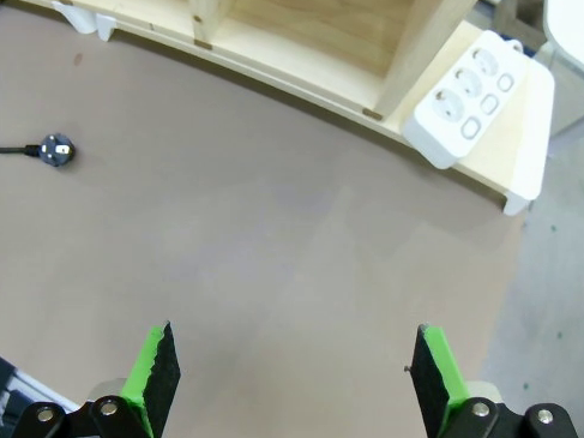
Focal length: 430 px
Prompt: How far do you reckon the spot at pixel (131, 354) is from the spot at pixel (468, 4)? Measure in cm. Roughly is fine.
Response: 43

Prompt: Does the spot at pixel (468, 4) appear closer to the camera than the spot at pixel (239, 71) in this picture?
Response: Yes

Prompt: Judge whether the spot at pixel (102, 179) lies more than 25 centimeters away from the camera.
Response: Yes

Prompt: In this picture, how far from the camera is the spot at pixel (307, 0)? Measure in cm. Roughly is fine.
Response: 44

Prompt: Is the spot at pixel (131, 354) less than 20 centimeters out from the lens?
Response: No

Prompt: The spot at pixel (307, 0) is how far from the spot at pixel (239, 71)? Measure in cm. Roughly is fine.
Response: 11

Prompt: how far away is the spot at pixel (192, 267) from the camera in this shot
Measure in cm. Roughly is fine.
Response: 44

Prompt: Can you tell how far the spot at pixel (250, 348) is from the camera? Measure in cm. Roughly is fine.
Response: 43

